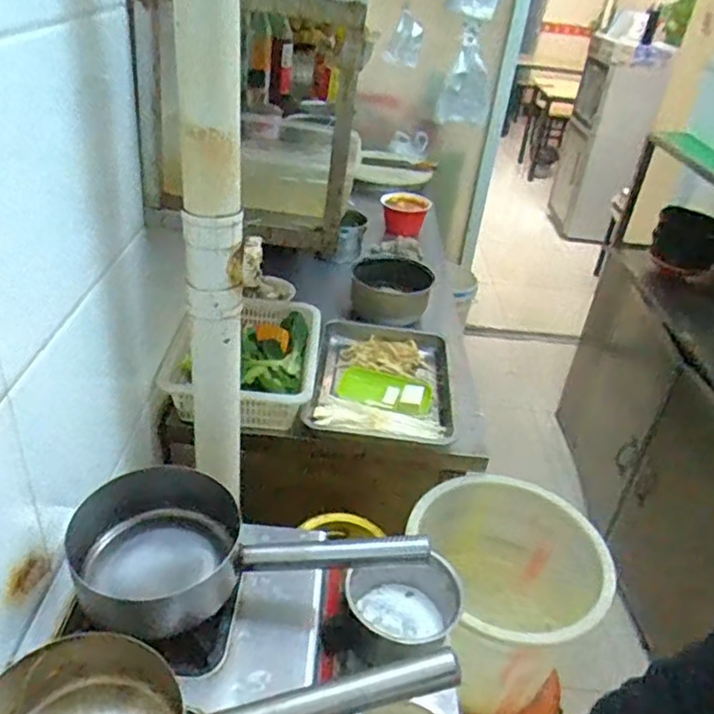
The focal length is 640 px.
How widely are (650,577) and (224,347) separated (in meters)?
1.562

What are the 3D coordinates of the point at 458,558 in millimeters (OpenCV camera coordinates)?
(194, 386, 1234)

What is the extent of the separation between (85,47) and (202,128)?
0.148 m

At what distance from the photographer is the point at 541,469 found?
2227 millimetres

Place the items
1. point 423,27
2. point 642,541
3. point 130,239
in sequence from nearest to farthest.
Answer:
point 130,239
point 642,541
point 423,27

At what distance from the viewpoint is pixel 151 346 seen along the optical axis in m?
1.079

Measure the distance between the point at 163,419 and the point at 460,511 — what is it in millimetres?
577

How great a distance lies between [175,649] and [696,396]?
1515 millimetres

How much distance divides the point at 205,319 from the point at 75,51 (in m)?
0.374

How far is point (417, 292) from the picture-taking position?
1578 millimetres

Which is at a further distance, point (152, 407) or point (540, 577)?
point (540, 577)

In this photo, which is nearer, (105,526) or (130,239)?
(105,526)

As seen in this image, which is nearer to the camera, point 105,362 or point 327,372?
point 105,362

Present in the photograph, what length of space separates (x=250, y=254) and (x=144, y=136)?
23.9cm

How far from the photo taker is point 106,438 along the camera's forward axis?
1.057m

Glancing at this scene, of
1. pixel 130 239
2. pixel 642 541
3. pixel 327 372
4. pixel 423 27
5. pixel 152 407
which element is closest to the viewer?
pixel 130 239

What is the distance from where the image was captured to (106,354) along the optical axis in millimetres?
1027

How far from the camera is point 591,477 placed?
2.136m

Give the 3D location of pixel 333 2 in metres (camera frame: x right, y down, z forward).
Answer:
(-0.030, -0.450, 0.818)

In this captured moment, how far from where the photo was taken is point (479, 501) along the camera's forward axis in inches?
48.06

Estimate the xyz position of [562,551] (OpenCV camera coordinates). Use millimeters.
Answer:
(388, 368, 1216)

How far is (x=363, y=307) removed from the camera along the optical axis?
150.6cm

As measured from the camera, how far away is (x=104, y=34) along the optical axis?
751mm
